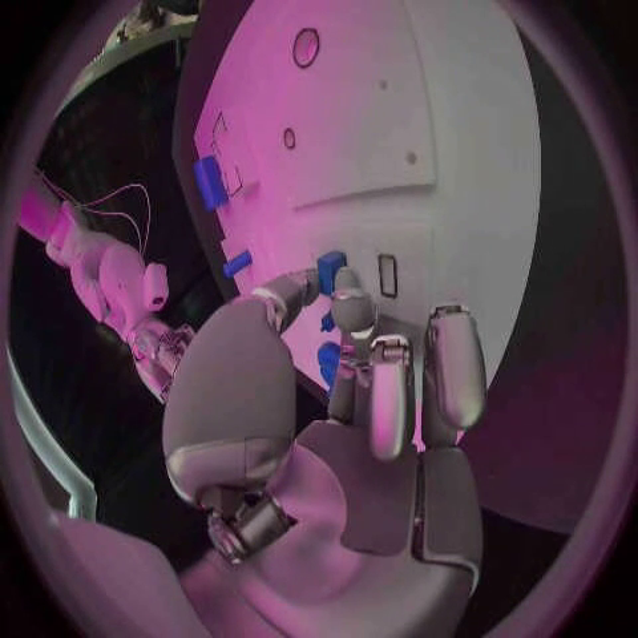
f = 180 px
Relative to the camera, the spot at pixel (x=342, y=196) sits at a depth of 10cm.
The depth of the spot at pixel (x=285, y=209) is 14cm.
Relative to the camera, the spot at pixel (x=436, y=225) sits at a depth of 7cm.
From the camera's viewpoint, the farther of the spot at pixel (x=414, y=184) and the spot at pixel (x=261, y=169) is the spot at pixel (x=261, y=169).
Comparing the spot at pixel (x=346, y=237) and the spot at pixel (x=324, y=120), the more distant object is the spot at pixel (x=346, y=237).
